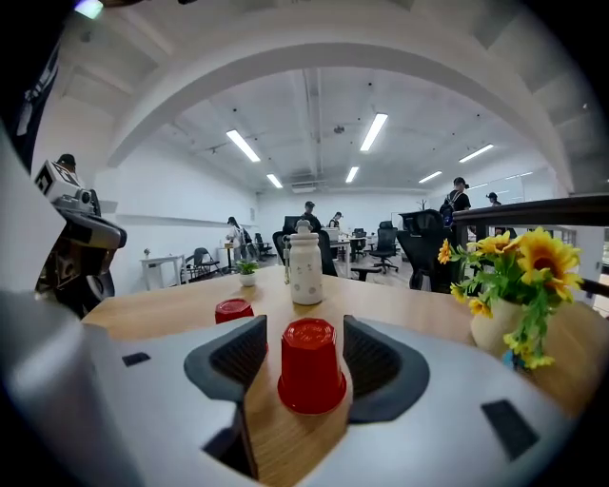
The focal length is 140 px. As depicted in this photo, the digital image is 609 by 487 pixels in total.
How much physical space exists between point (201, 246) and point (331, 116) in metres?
4.426

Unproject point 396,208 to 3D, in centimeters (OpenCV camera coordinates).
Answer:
(368.9, -154.6, 502.4)

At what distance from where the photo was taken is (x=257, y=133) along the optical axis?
2738 mm

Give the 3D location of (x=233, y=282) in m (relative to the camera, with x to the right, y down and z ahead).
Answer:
(-0.264, 0.131, 0.508)

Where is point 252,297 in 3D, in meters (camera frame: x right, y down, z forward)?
(-0.138, 0.135, 0.370)

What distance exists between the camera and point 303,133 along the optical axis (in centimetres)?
289.8

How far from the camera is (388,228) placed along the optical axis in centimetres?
303.5

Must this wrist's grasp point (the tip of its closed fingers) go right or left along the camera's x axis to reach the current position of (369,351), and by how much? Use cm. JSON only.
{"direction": "right", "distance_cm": 4.2}

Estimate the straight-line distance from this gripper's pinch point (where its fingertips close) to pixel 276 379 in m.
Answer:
0.104

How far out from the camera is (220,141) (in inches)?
102.95

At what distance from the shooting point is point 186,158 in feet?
8.308

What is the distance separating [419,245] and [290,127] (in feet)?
11.396

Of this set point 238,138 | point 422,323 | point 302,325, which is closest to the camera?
point 302,325

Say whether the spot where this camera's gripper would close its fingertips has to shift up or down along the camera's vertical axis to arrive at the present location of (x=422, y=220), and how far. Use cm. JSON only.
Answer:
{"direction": "up", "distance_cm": 22.8}

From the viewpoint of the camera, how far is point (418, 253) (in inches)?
35.72

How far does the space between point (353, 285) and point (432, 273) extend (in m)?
0.928

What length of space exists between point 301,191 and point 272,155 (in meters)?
2.064

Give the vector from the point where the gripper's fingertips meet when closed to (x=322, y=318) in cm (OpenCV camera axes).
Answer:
(4.3, 8.3, 15.4)

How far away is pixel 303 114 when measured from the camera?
229.9 cm

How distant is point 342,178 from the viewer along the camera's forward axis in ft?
17.012

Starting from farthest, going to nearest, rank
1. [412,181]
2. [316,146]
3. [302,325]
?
[412,181] → [316,146] → [302,325]

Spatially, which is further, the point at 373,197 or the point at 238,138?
the point at 373,197

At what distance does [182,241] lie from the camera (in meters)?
2.722

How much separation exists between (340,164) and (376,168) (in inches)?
58.23

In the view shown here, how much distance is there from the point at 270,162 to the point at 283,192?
5.886ft

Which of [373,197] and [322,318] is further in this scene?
[373,197]
